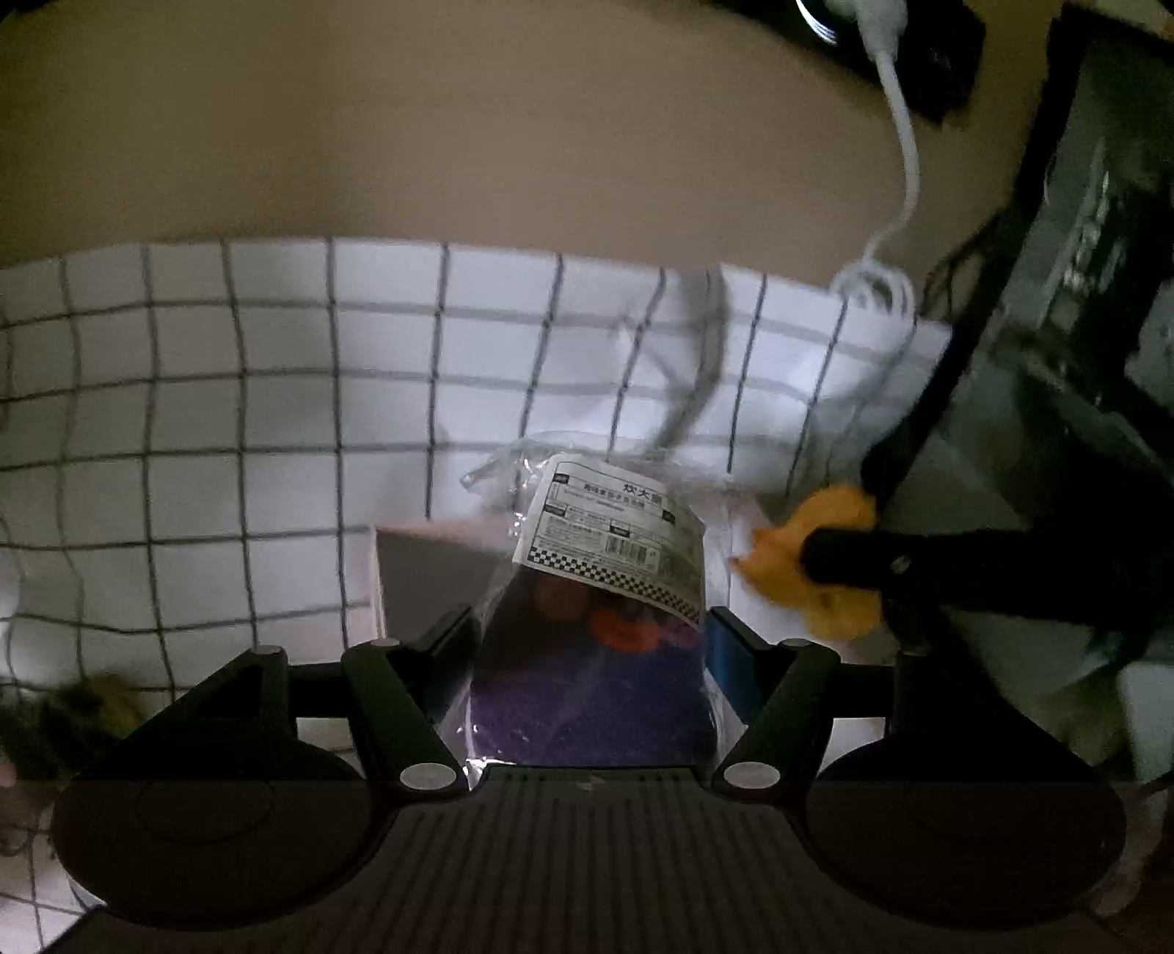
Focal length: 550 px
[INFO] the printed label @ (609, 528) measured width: 5.0 centimetres
